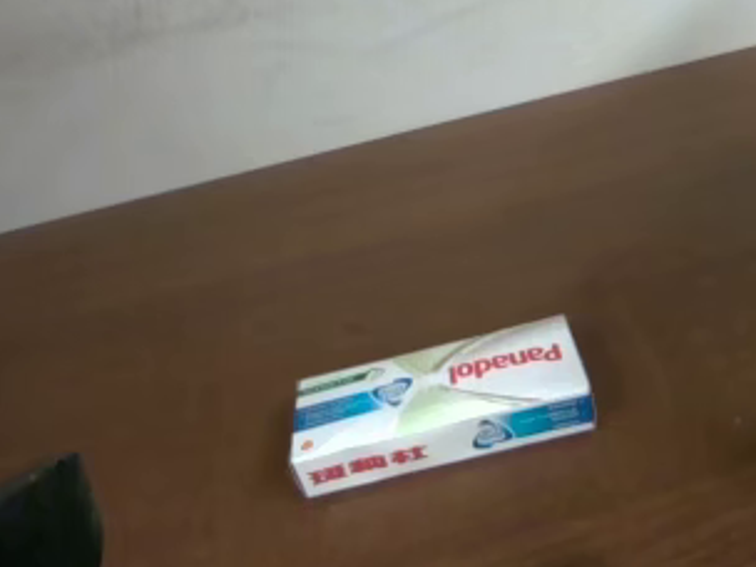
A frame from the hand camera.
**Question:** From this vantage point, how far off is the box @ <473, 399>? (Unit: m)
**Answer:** Around 0.326 m.

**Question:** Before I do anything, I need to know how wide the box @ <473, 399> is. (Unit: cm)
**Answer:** Best guess: 4.8 cm.

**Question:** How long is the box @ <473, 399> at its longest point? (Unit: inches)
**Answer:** It's about 4.8 in long.

